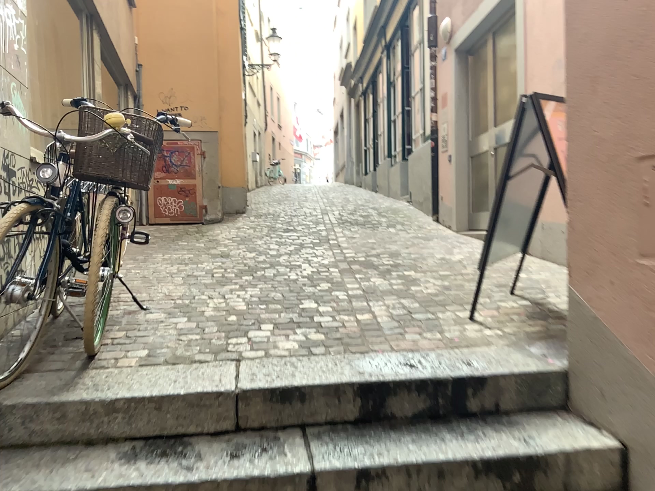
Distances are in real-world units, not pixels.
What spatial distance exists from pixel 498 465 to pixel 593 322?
0.60 meters

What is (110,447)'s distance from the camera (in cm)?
183

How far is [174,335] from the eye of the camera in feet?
8.62

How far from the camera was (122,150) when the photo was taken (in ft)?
7.61

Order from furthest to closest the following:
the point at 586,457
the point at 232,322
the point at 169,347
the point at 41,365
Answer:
the point at 232,322
the point at 169,347
the point at 41,365
the point at 586,457

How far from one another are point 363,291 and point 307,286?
403 millimetres

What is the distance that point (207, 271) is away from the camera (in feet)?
13.7

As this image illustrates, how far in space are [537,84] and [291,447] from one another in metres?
3.76

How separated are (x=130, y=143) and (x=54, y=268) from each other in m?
0.60

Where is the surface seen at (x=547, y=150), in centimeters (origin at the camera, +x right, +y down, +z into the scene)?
(108, -46, 263)

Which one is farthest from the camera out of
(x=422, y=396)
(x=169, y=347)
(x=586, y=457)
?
(x=169, y=347)

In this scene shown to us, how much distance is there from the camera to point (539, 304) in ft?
10.2

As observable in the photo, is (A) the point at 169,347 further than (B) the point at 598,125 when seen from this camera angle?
Yes

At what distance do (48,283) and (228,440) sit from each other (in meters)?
0.98

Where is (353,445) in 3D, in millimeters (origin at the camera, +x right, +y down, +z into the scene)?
(102, 656, 1803)

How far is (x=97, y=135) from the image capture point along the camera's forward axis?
2283mm

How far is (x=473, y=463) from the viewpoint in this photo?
1721mm

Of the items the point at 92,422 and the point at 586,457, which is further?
the point at 92,422

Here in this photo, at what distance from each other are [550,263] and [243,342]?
2.62 metres

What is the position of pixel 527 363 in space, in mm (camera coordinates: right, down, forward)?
(822, 471, 2197)

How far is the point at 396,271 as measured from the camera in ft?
13.7

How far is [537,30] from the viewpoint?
14.6 feet
